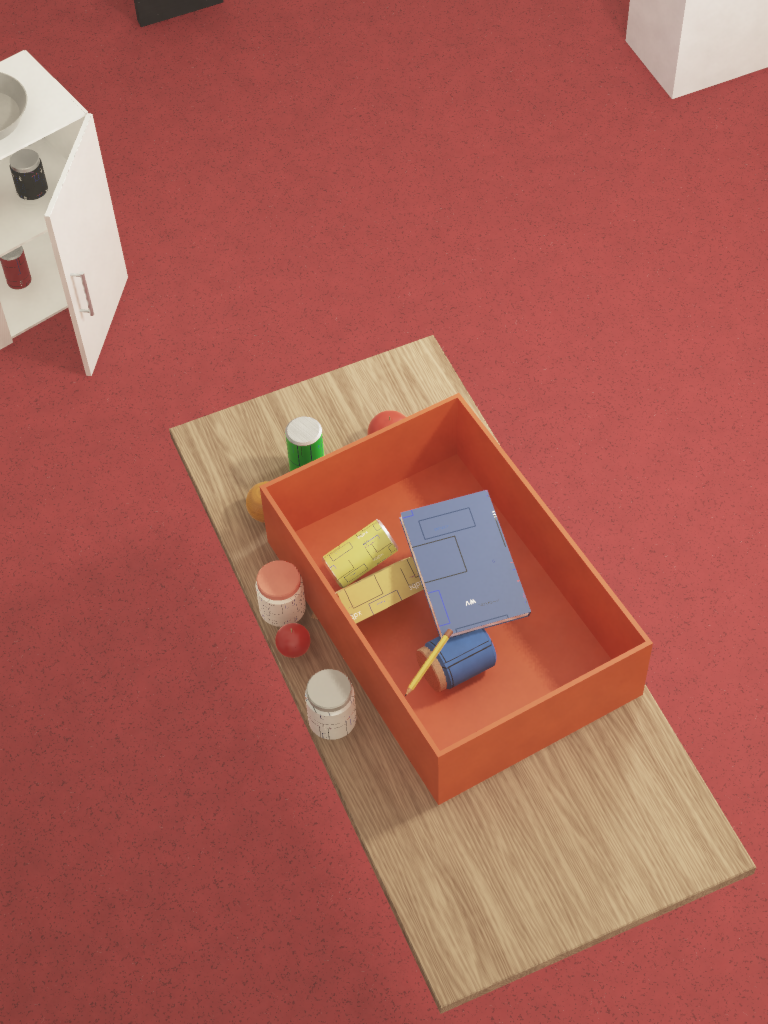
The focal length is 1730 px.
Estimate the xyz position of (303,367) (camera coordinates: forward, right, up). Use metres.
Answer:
(4.447, -0.207, 0.372)

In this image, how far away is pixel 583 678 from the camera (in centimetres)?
273.2

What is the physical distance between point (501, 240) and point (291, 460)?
174.8 cm

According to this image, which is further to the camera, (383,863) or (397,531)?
(397,531)

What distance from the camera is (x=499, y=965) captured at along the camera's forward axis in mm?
2643

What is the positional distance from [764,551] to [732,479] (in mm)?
218

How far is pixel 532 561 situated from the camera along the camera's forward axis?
3060 mm

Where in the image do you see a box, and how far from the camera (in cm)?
(381, 589), 293.0 cm

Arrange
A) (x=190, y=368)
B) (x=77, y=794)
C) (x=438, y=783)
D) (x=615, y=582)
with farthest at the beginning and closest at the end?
(x=190, y=368)
(x=615, y=582)
(x=77, y=794)
(x=438, y=783)

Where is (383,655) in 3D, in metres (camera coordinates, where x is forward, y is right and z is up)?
(2.959, -0.001, -0.246)

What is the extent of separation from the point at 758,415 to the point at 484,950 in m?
2.050

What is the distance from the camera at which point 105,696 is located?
391.0 cm

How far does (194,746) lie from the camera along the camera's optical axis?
12.568ft

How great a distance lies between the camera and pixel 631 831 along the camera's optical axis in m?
2.763

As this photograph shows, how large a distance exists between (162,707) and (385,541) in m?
1.123

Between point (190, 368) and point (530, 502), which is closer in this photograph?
point (530, 502)

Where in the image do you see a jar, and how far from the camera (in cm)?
[280,593], 292.3 cm

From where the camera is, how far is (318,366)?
4448 mm

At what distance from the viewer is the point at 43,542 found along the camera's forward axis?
4157 mm
